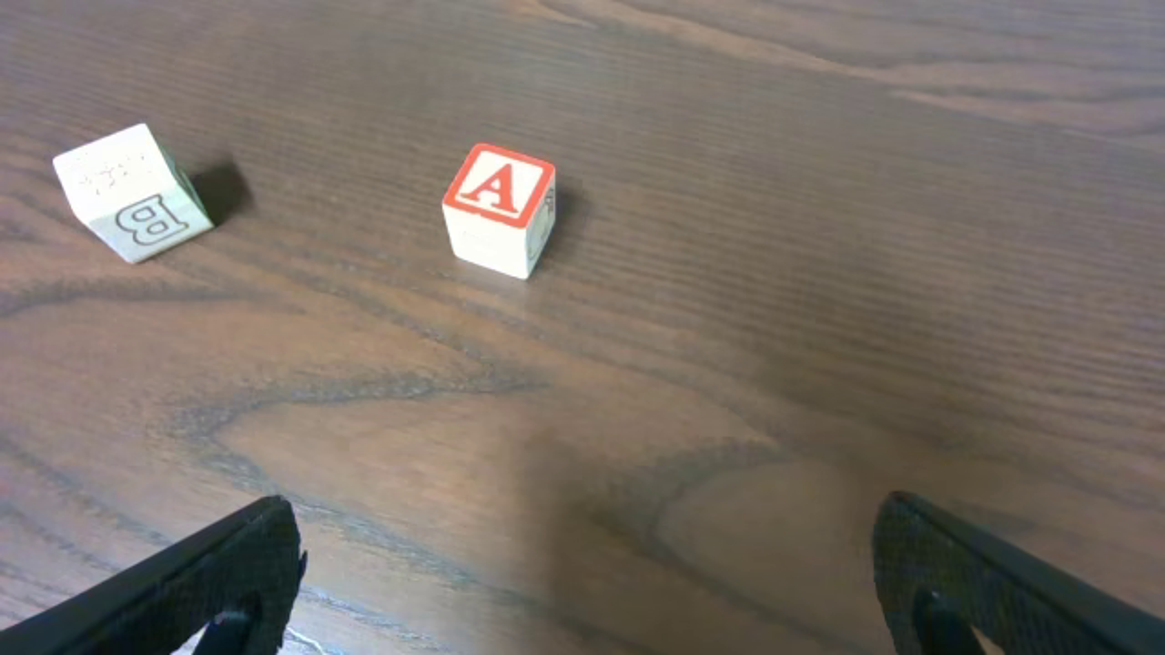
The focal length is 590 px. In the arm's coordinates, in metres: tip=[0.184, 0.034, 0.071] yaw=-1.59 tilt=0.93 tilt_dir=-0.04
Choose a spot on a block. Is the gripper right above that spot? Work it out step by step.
Block: at (135, 202)
Spot straight below the gripper: (568, 587)
Offset right in the picture ≈ -0.145 m
Offset up in the picture ≈ 0.111 m
Picture right, in the arm's axes = (cos(yaw), sin(yaw)) = (cos(-1.59), sin(-1.59)) = (-0.019, -1.000)
Picture up, in the arm's axes = (-sin(yaw), cos(yaw)) = (1.000, -0.019)
Move = offset right × picture right + offset up × picture up = -0.145 × (-0.019, -1.000) + 0.111 × (1.000, -0.019) = (0.114, 0.143) m
New position = tip + move = (0.184, 0.034) + (0.114, 0.143) = (0.298, 0.177) m
Length of the move = √(0.114² + 0.143²) = 0.183 m
Lined up (within 0.02 m)? 0.183 ≥ 0.02, so no
